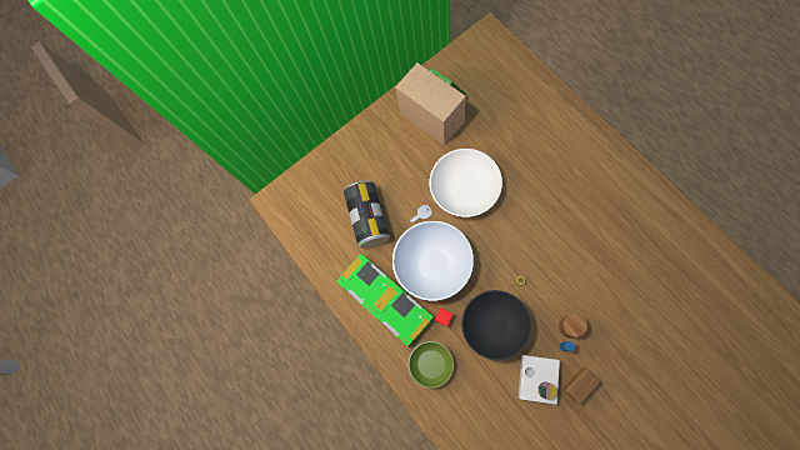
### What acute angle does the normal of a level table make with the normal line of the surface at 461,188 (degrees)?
roughly 0 degrees

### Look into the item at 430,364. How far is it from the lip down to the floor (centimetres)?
roughly 2 centimeters

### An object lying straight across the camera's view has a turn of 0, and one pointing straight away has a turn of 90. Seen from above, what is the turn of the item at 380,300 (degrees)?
roughly 42 degrees

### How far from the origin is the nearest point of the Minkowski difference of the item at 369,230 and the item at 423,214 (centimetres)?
roughly 5 centimeters

